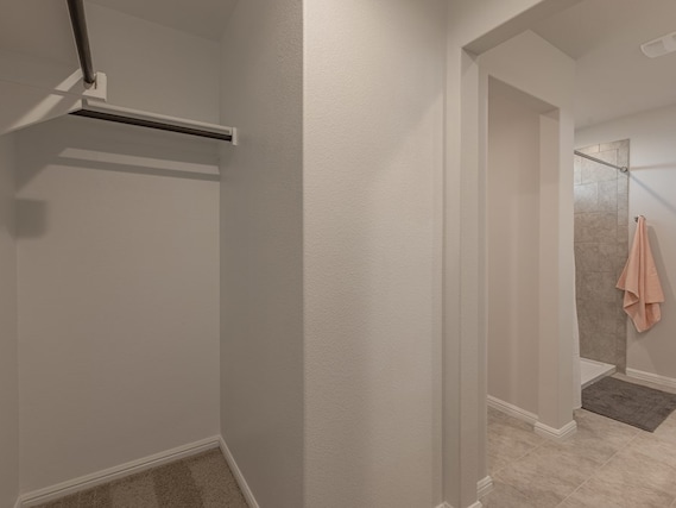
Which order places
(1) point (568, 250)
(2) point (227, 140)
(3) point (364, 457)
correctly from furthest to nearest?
(1) point (568, 250) > (2) point (227, 140) > (3) point (364, 457)

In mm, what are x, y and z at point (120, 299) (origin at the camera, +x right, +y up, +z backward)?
(-1221, -255, -1954)

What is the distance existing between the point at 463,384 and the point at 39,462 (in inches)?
84.0

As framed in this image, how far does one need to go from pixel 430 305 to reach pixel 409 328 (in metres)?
0.16

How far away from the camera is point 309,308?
119 centimetres

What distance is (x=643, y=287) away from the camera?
312 cm

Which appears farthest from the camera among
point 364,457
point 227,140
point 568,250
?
point 568,250

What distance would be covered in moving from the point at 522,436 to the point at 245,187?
2.39 m

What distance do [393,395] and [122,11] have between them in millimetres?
2484

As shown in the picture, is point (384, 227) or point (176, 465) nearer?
point (384, 227)

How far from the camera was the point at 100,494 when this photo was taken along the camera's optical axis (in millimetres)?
1809

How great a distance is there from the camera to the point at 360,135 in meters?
1.30

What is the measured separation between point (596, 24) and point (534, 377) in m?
2.34

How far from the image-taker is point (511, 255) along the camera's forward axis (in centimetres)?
254

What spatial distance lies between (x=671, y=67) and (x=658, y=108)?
907 mm

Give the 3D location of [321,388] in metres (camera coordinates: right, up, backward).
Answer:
(-0.06, -0.48, -1.22)

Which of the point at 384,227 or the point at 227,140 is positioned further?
the point at 227,140

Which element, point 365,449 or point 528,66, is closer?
point 365,449

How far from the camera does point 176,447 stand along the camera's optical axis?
6.83 feet

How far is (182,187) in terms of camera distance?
2.10 meters

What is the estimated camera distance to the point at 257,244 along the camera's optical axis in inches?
62.8

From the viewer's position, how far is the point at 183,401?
6.94 feet

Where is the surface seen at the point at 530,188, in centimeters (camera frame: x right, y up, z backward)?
(140, 47, -238)
